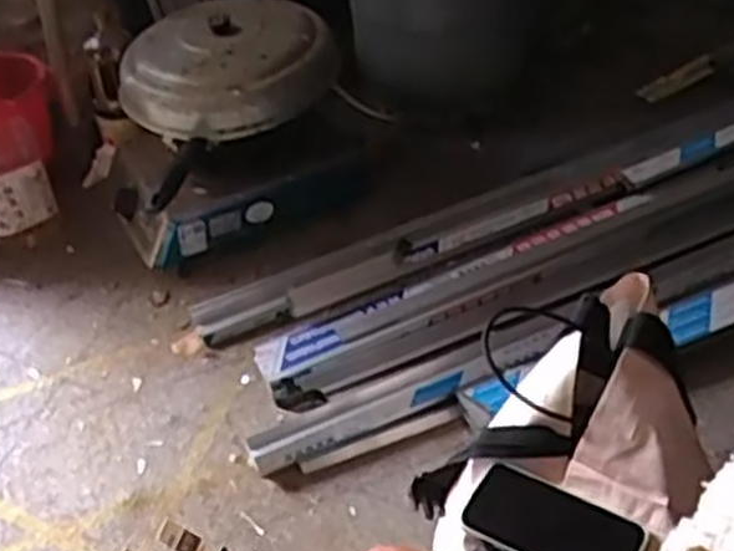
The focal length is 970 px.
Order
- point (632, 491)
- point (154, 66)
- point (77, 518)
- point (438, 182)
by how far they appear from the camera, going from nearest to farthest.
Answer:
point (632, 491), point (77, 518), point (154, 66), point (438, 182)

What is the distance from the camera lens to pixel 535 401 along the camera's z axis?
86.1 cm

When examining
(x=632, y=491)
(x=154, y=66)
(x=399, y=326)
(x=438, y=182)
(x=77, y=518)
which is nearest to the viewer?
(x=632, y=491)

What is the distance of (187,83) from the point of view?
1373mm

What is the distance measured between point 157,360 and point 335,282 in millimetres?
260

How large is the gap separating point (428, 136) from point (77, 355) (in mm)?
709

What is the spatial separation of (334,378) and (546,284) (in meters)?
0.315

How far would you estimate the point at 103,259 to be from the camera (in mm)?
1541

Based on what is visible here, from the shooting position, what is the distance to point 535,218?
1.377 meters

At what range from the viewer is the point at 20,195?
1512 millimetres

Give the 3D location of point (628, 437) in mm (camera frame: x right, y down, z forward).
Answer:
(221, 137, 824)

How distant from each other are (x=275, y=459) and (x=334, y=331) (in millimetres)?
221

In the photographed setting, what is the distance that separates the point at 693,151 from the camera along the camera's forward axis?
1.408 metres

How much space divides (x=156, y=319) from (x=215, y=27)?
0.446m

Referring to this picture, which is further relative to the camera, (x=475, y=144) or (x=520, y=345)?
(x=475, y=144)

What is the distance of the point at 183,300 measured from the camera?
1411mm

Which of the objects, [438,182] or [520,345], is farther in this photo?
[438,182]

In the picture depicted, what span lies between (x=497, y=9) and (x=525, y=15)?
10.1cm

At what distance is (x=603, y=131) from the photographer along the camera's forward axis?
1.720m

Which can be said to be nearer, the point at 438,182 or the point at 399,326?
the point at 399,326

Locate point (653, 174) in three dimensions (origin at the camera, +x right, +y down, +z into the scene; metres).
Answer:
(0.411, -0.144, 1.396)

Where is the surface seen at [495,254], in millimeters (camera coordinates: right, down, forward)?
(176, -29, 1336)

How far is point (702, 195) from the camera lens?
1375 mm
